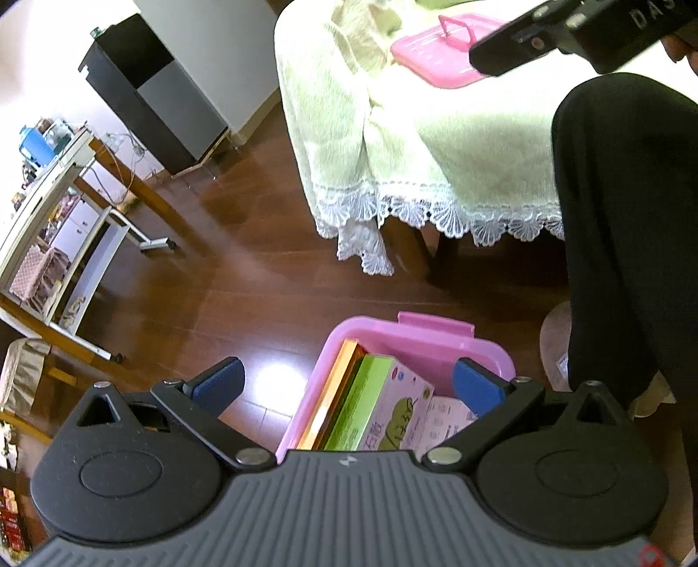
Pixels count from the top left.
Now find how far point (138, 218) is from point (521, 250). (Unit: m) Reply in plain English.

The straight-line distance between point (521, 250) and point (138, 218) is 2.262 meters.

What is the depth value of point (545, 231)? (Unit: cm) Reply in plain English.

From the lens, point (545, 231) is about 62.9 centimeters away.

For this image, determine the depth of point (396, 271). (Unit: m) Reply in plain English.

Point (396, 271) sits 0.750 meters from the camera.

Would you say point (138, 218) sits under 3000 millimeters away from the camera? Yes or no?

yes

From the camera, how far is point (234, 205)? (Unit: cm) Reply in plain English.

From where the picture was taken, point (234, 205) is about 128.3 centimeters away.

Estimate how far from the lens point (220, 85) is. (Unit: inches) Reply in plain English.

From where the picture was taken, point (220, 85) is about 58.3 inches away.

